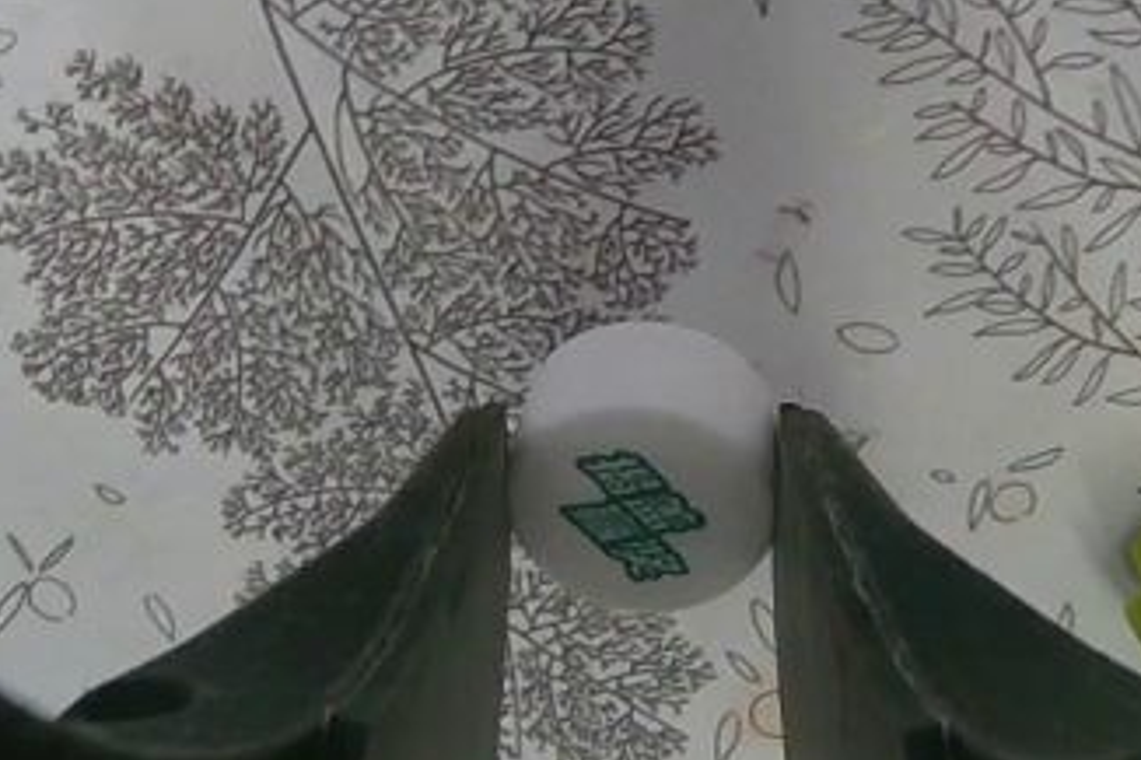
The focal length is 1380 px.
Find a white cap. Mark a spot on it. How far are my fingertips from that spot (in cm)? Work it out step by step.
Where the fingertips would meet: at (650, 438), depth ≈ 14.9 cm
White cap: at (649, 422), depth ≈ 13.6 cm
Forward = object depth - fingertip depth = 13.6 - 14.9 = -1.3 cm
Right of the fingertips ≈ 0.0 cm
Down from the fingertips ≈ -0.3 cm
Total distance = √(forward² + right² + down²) = √((-1.3)² + 0.0² + (-0.3)²) = 1.3 cm
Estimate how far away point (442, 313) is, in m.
0.169
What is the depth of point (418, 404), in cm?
17.3
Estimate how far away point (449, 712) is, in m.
0.084
